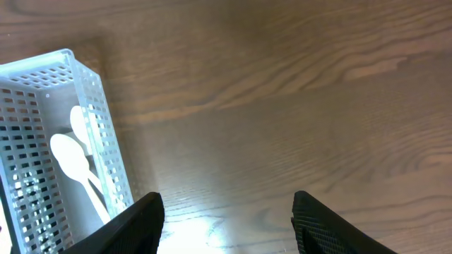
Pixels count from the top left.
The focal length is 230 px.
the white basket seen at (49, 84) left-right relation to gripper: Left
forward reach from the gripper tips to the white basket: 281 mm
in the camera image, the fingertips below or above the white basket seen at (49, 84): Below
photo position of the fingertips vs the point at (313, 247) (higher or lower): Higher
